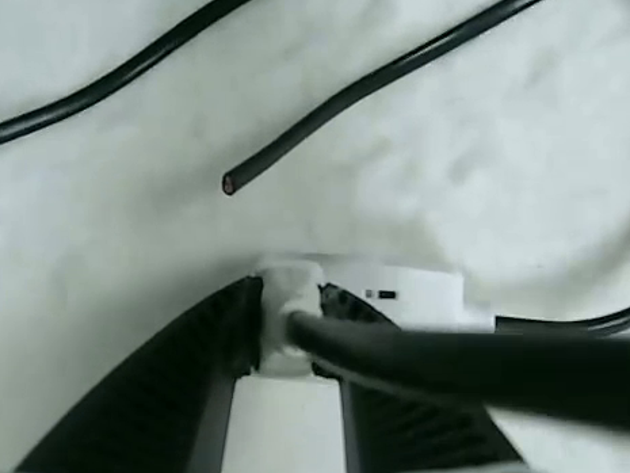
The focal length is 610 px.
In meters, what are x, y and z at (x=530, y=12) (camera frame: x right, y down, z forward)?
(0.056, -0.059, 0.162)

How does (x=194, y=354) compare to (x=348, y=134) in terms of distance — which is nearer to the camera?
(x=194, y=354)

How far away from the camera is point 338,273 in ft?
0.465

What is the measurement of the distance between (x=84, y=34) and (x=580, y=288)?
15.0 centimetres

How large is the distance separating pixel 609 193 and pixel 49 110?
5.89 inches

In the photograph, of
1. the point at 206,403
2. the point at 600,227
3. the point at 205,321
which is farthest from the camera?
the point at 600,227

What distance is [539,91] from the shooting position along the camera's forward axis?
15.9cm

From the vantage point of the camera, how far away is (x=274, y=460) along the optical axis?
15.5 centimetres

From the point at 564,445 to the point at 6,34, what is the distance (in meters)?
0.186

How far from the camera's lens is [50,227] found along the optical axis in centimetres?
16.7

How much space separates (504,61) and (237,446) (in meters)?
0.120

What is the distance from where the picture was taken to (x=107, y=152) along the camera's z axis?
169 millimetres

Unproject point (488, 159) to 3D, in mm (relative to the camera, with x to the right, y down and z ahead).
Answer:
(44, -20, 159)

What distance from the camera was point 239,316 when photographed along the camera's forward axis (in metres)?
0.122

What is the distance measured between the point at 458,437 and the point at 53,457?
57 mm

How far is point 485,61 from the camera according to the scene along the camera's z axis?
16.2cm

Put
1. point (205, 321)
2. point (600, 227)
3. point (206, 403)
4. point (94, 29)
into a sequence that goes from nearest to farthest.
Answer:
point (206, 403) → point (205, 321) → point (600, 227) → point (94, 29)

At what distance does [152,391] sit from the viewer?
10.0 centimetres

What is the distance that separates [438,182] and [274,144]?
1.73 inches

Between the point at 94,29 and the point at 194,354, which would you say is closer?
the point at 194,354

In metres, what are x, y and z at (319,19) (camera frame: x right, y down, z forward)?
(0.001, -0.060, 0.168)

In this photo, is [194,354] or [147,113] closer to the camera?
[194,354]

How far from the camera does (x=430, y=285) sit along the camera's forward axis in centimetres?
14.3
